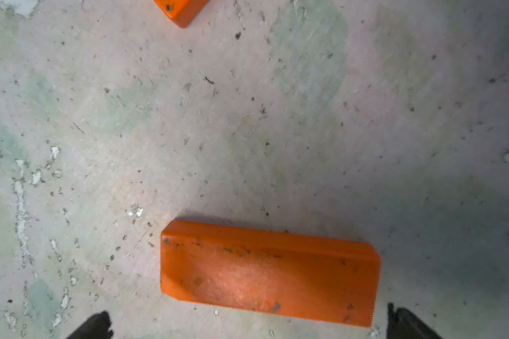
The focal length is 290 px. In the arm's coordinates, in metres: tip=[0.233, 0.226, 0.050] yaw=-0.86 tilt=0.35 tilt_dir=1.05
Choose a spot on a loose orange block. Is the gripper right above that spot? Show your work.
Loose orange block: at (271, 275)
Going straight down, the gripper lands at: (250, 285)
Offset right in the picture ≈ 0.009 m
Offset up in the picture ≈ 0.004 m
Picture right, in the arm's axes = (cos(yaw), sin(yaw)) = (cos(-0.86), sin(-0.86)) = (0.652, -0.758)
Picture up, in the arm's axes = (-sin(yaw), cos(yaw)) = (0.758, 0.652)
Move = offset right × picture right + offset up × picture up = 0.009 × (0.652, -0.758) + 0.004 × (0.758, 0.652) = (0.009, -0.004) m
Target = tip + move = (0.233, 0.226) + (0.009, -0.004) = (0.242, 0.222) m
Length of the move = √(0.009² + (-0.004)²) = 0.010 m
Lined up (within 0.02 m)? 0.010 < 0.02, so yes
